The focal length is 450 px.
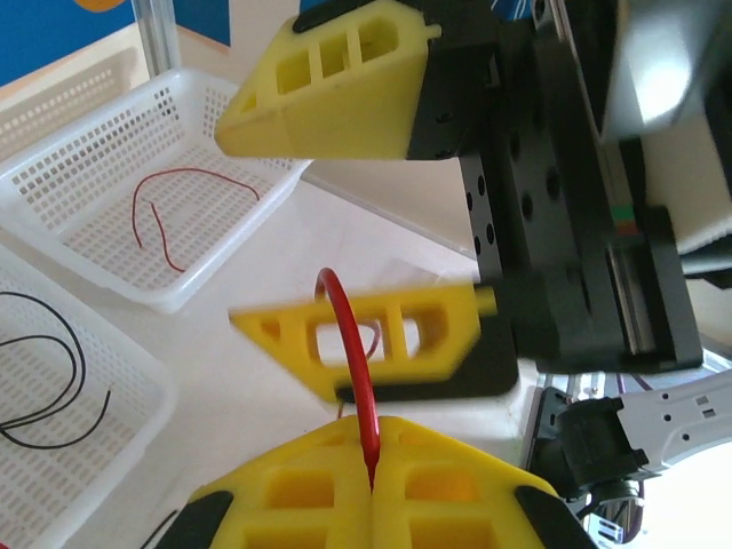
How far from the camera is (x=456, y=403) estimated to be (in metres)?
0.095

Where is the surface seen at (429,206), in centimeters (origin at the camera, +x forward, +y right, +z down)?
(73.4, 10.2, -11.0)

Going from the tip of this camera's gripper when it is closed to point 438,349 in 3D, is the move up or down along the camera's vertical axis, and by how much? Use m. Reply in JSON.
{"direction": "up", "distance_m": 0.019}

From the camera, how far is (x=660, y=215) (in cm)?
9.4

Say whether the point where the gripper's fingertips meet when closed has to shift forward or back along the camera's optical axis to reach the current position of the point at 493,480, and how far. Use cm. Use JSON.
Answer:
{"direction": "back", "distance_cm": 2.8}

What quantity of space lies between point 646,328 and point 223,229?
594mm

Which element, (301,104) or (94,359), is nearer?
(301,104)

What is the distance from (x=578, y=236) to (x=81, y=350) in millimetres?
478

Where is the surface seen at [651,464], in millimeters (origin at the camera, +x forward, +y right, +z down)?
(374, 240, 161)

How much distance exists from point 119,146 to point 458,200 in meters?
0.492

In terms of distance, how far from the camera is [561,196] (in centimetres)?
9.5

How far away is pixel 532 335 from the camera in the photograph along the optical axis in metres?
0.091

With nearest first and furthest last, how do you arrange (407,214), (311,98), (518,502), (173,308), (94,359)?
(518,502), (311,98), (94,359), (173,308), (407,214)

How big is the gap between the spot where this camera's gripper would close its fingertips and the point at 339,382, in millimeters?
15

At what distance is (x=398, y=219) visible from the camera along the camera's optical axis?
75.1 cm

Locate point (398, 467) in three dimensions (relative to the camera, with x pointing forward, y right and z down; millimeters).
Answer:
(70, 5, 30)

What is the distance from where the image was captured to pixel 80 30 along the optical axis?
0.594 meters

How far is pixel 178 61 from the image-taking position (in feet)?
2.400

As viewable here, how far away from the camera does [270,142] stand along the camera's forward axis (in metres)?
0.128

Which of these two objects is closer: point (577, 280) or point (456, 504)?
point (456, 504)

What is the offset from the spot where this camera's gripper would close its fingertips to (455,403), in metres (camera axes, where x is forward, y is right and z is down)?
(0.001, 0.017, -0.008)

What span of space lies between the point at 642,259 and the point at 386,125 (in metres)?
0.075

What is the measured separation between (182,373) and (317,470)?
48.1cm

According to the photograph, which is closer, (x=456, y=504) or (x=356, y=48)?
(x=456, y=504)

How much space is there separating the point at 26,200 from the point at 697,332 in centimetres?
64.2

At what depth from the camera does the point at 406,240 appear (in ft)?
2.239

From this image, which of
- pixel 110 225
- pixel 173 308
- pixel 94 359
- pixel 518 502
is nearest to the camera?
pixel 518 502
